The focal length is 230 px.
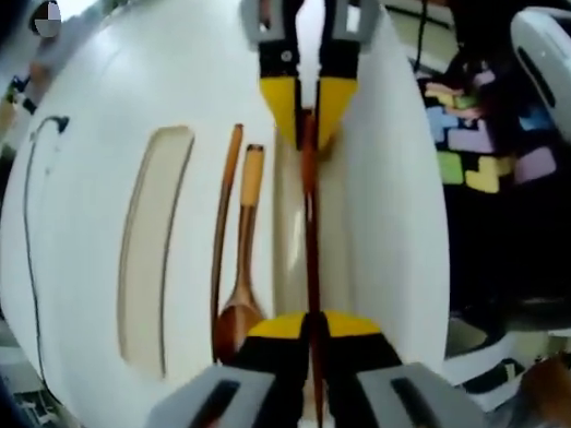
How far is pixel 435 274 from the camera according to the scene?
150 mm

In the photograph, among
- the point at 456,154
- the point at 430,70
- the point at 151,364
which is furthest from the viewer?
the point at 430,70

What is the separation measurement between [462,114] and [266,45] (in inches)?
9.47

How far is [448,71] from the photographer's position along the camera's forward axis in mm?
240

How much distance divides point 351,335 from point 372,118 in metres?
0.188

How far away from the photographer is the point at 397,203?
16.8cm

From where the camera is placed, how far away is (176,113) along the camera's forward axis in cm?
21.7

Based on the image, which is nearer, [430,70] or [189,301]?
[189,301]

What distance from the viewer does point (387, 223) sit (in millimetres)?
165

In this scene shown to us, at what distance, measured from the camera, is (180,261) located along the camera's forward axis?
173 mm

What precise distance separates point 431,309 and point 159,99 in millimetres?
360

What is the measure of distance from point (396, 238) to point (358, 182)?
54mm

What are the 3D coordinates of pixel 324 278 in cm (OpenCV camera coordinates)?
(2.8, 4.7, 15.9)

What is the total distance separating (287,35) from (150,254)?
0.197 meters

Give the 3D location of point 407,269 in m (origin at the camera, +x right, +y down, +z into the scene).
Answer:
(0.093, 0.043, 0.154)

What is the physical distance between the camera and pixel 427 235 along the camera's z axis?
0.521 feet

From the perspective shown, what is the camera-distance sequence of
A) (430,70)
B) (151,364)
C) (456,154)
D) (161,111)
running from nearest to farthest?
(151,364)
(456,154)
(161,111)
(430,70)

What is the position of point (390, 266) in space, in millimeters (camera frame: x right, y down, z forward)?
(78, 41, 156)

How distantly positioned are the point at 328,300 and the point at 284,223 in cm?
6.6

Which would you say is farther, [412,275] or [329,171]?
[329,171]

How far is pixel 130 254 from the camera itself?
0.585ft

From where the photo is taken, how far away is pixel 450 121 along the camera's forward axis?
0.646 feet

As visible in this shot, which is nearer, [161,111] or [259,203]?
[259,203]
